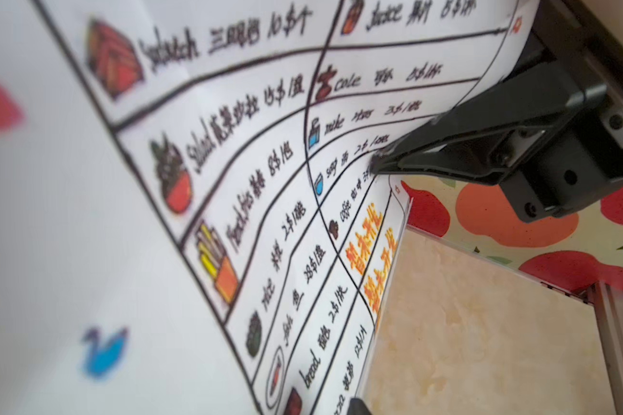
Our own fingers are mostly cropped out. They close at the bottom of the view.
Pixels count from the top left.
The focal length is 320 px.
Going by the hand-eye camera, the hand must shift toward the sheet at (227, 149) up.
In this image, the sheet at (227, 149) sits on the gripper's left.
